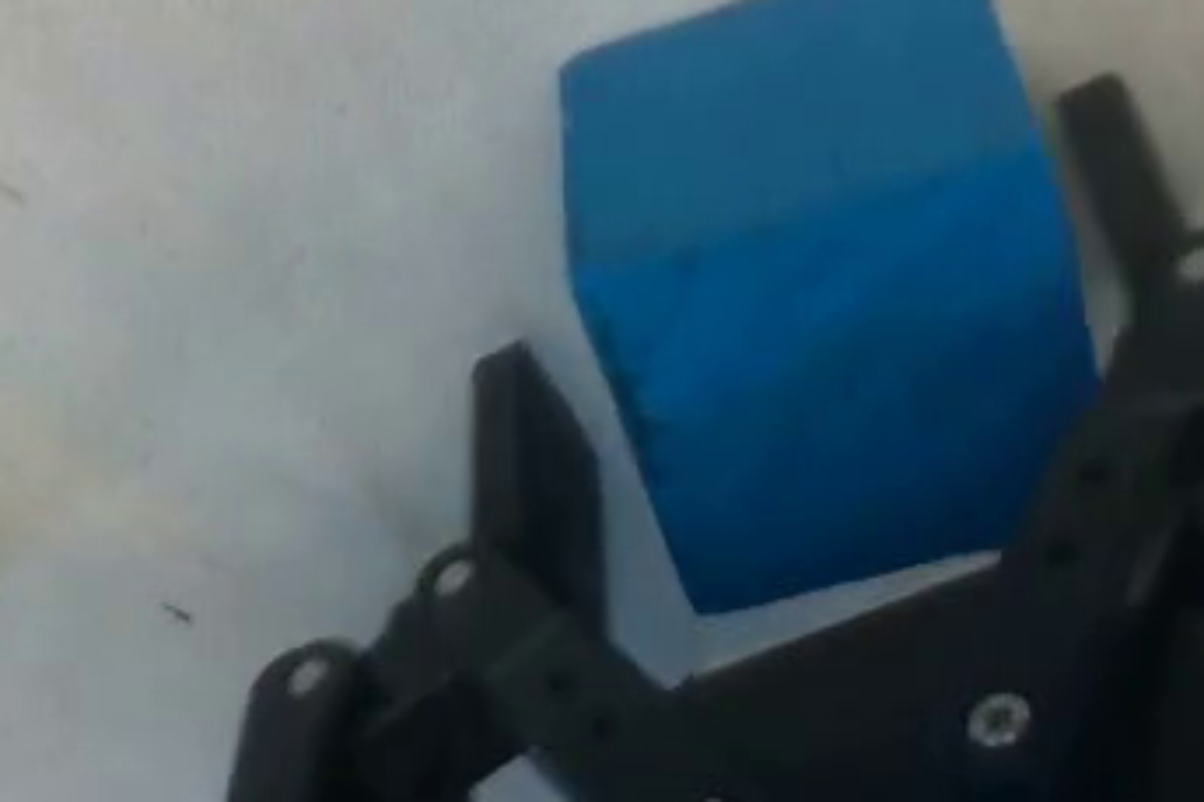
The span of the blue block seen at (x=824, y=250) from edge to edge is 5 cm.
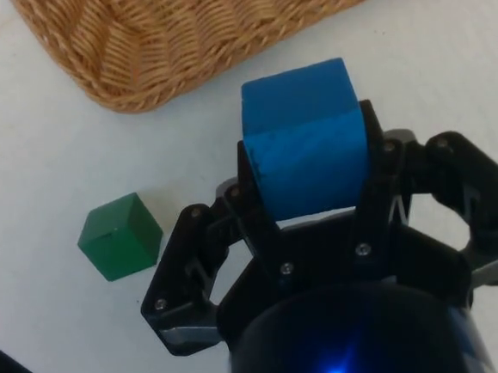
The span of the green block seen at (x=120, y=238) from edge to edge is 7 cm.
